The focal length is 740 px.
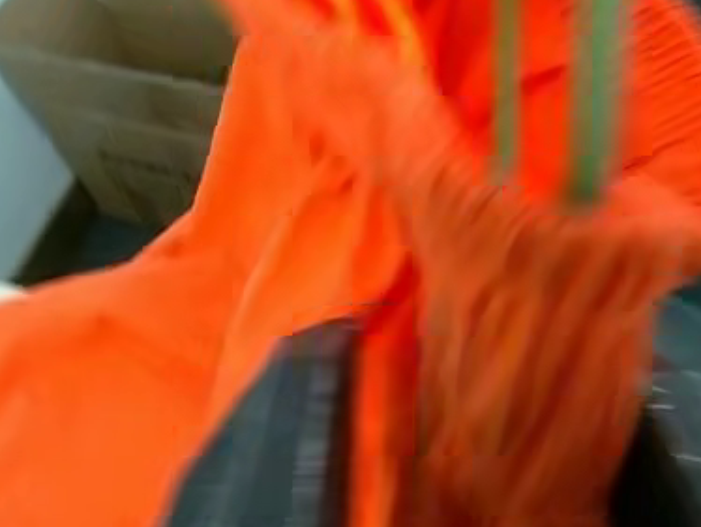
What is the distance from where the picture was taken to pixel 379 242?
0.09 metres

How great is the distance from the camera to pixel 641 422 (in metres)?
0.07

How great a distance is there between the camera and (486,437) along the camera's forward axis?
69 millimetres

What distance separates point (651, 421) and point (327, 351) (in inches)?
1.35

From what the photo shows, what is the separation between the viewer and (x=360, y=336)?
9.0 centimetres

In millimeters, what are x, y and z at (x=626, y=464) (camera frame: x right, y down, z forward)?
(27, 20, 70)

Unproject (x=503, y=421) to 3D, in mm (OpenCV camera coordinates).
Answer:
(14, 15, 68)

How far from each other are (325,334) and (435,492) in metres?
0.02

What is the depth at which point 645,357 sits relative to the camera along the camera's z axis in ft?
0.23

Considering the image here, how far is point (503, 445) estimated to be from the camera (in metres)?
0.07

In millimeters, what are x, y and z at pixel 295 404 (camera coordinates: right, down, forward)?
(-5, 14, 73)

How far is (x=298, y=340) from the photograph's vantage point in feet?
0.28

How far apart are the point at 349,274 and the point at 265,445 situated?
0.116ft

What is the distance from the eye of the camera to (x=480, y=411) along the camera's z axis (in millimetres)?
69

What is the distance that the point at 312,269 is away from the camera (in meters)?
0.11
